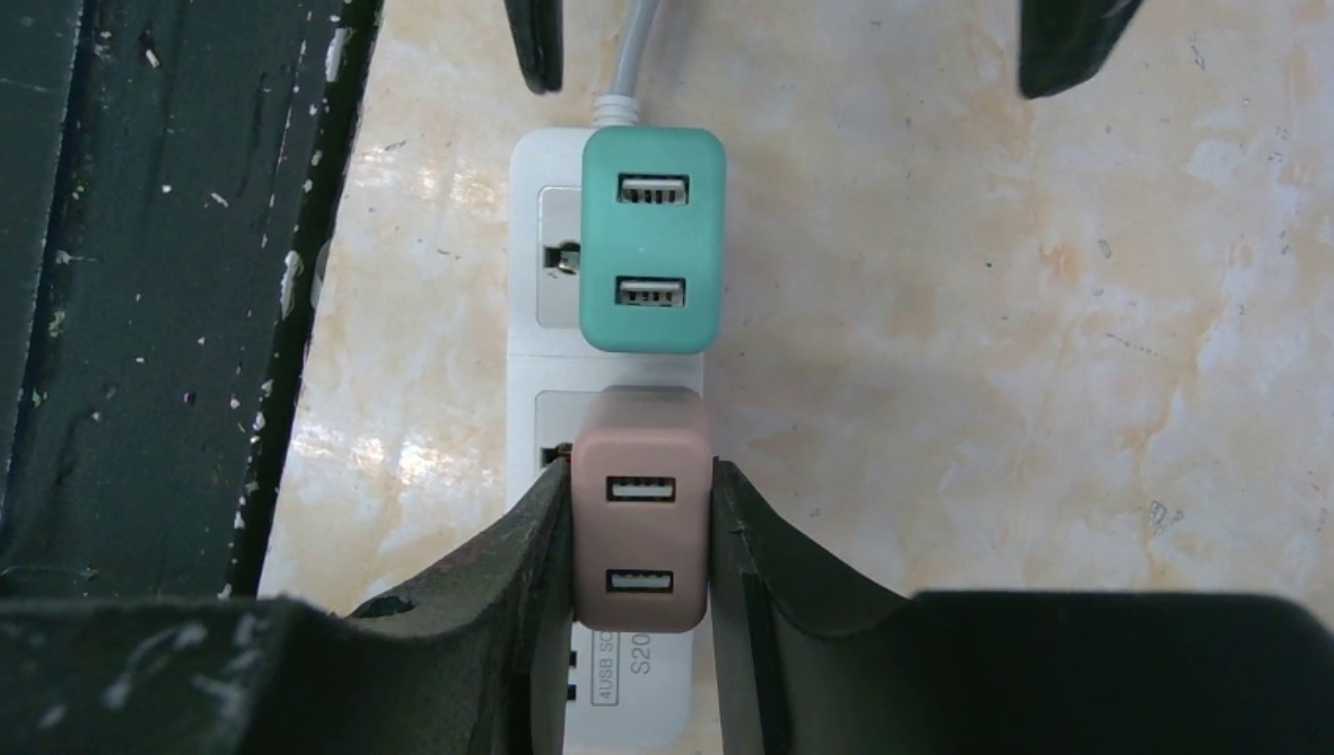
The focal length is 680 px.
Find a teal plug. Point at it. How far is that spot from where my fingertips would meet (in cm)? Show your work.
Where the fingertips would meet: pixel (649, 476), depth ≈ 14.9 cm
Teal plug: pixel (655, 169), depth ≈ 11.7 cm
Forward = object depth - fingertip depth = 11.7 - 14.9 = -3.2 cm
Right of the fingertips ≈ 0.2 cm
Down from the fingertips ≈ -5.7 cm
Distance = √(forward² + right² + down²) = √((-3.2)² + 0.2² + (-5.7)²) = 6.5 cm
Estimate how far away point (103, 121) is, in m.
0.18
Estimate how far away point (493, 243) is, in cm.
19.3
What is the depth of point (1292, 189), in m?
0.20
